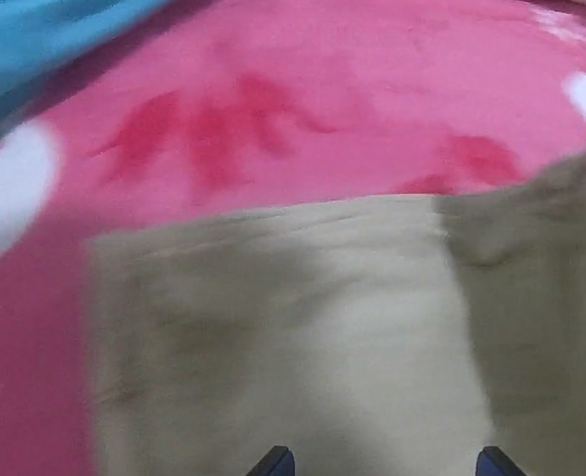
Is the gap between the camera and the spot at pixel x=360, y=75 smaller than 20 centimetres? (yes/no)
no

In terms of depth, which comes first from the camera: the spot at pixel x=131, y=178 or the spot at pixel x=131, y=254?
the spot at pixel x=131, y=254

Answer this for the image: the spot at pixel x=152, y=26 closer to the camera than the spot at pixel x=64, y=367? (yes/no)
no

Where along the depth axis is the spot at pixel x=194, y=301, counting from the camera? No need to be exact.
22 centimetres

